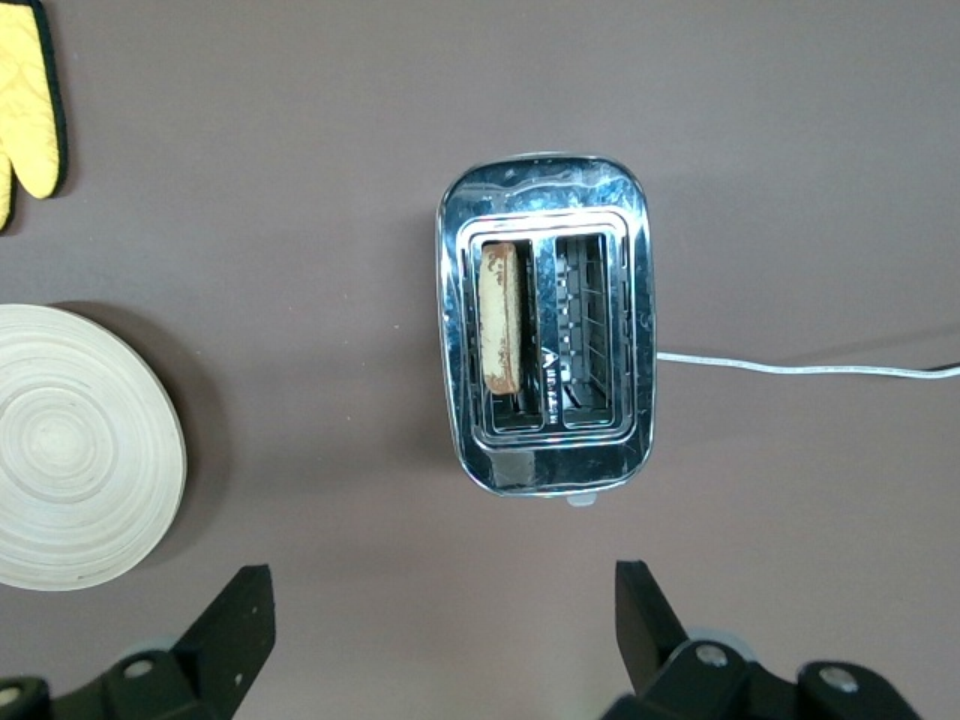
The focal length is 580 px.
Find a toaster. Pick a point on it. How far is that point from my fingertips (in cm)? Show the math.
Where the fingertips would meet: at (445, 573), depth ~ 16.4 cm
Toaster: at (543, 360), depth ~ 41.9 cm
Forward = object depth - fingertip depth = 41.9 - 16.4 = 25.5 cm
Right of the fingertips ~ 5.4 cm
Down from the fingertips ~ -6.1 cm
Straight-line distance = sqrt(forward**2 + right**2 + down**2) = sqrt(25.5**2 + 5.4**2 + (-6.1)**2) = 26.8 cm
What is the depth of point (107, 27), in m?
0.555
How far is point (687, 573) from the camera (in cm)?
64.0
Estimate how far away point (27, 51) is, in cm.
54.7
